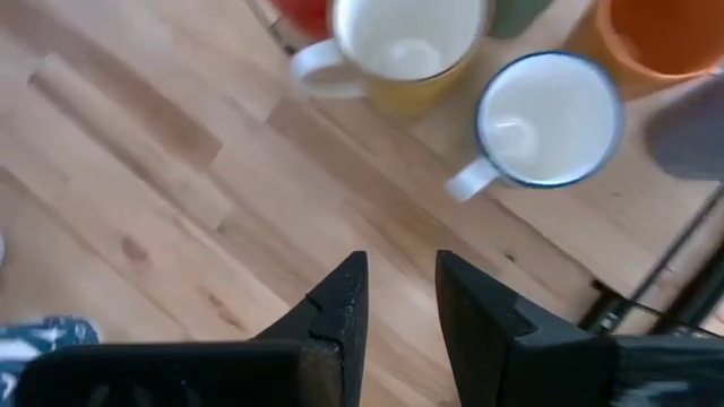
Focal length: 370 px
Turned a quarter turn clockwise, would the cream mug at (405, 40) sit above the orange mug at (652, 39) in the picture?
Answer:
yes
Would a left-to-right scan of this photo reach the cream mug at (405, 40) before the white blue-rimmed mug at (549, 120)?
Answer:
yes
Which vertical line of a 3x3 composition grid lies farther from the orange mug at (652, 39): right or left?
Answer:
left
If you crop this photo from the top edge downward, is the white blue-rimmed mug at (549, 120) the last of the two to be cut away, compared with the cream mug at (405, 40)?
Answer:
yes
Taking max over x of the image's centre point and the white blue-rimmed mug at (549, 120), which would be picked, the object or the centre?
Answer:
the object
